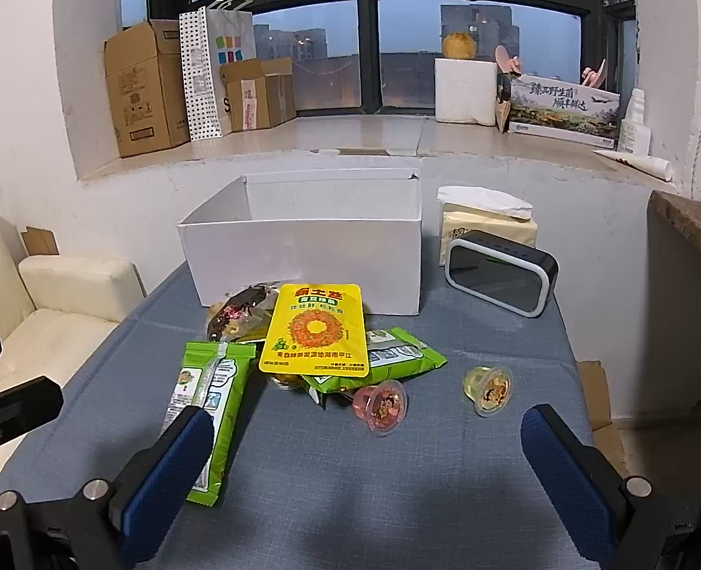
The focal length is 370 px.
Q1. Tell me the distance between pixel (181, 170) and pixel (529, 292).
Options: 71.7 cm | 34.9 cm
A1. 71.7 cm

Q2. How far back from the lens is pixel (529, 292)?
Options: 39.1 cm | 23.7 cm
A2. 39.1 cm

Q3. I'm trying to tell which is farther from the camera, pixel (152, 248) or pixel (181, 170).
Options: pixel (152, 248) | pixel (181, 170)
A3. pixel (152, 248)

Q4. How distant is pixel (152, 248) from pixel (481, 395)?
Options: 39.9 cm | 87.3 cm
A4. 87.3 cm

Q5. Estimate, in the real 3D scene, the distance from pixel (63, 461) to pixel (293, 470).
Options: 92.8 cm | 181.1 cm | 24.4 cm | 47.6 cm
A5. 24.4 cm

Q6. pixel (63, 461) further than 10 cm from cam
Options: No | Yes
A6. Yes

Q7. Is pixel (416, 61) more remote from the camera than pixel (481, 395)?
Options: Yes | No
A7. Yes

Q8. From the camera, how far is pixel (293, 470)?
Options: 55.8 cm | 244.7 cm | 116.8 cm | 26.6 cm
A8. 26.6 cm

